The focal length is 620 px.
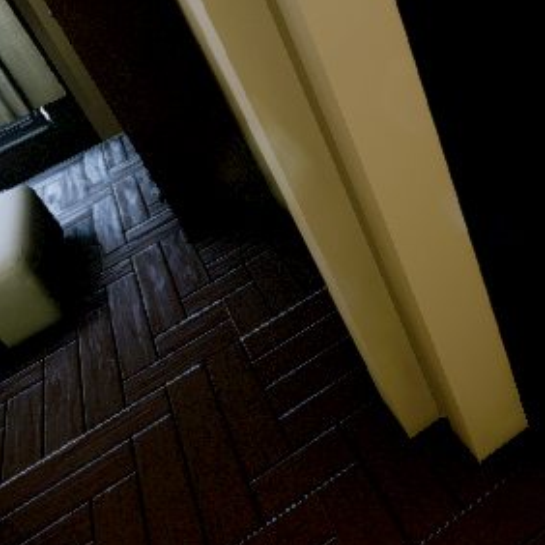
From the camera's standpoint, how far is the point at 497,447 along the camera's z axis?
151 cm

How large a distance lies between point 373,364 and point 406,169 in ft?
1.97

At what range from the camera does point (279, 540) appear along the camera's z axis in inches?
64.3

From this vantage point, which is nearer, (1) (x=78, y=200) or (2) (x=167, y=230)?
(2) (x=167, y=230)

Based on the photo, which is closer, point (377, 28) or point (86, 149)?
point (377, 28)

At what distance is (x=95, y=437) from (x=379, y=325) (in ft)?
3.89

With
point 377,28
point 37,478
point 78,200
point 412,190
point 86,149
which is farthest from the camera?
point 86,149

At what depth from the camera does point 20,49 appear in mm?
4101

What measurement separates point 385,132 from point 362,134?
4 cm

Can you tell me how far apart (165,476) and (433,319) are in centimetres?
106

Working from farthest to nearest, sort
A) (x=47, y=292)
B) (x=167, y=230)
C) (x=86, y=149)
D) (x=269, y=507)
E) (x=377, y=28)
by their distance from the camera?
(x=86, y=149) → (x=167, y=230) → (x=47, y=292) → (x=269, y=507) → (x=377, y=28)

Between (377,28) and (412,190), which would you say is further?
(412,190)

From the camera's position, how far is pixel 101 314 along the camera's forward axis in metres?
2.81

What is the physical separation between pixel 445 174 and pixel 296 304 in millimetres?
1248

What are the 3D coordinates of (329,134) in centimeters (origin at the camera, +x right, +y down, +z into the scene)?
(11, -27, 117)

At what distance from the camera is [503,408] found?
4.77 feet

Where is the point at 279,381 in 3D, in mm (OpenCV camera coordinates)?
(38, 329, 2037)

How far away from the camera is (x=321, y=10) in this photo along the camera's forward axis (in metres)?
0.89

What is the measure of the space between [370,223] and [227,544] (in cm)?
95

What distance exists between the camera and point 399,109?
100 cm

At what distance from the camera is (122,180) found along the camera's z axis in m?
3.92

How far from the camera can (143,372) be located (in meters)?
2.38

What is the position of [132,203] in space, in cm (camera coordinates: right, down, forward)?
(-75, -41, 358)
